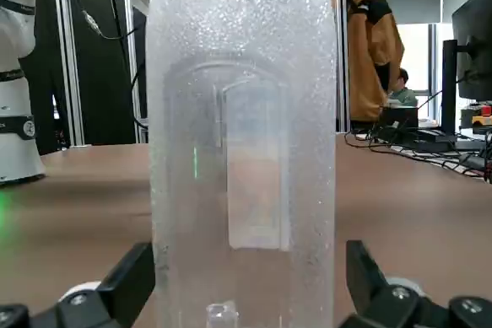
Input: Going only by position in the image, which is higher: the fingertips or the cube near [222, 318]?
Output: the fingertips
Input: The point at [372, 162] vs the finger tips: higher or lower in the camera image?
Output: higher
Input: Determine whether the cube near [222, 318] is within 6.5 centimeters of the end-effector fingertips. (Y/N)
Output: Y
